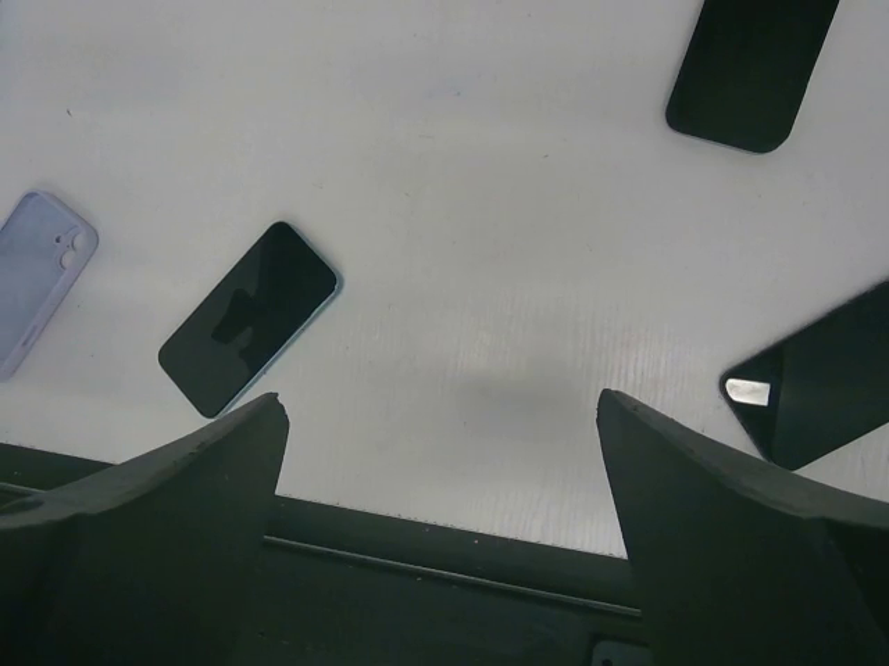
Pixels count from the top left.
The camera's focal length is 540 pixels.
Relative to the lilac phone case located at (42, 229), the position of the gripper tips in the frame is lower.
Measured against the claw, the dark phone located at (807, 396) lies right.
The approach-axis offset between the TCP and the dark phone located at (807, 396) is 9.6 centimeters.
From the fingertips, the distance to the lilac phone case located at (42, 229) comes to 44.7 centimeters.
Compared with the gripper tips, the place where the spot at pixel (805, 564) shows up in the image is lower.
